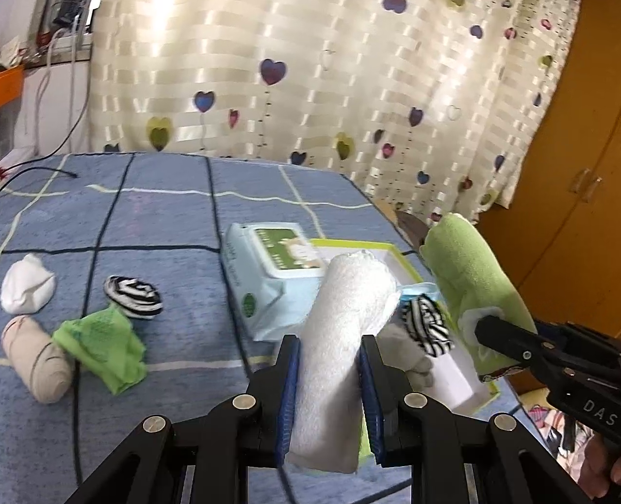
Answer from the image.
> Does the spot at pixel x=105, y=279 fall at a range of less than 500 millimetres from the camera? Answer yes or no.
yes
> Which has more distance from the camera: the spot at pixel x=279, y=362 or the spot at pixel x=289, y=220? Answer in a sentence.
It's the spot at pixel x=289, y=220.
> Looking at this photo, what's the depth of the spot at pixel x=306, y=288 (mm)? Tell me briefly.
272 millimetres or so.
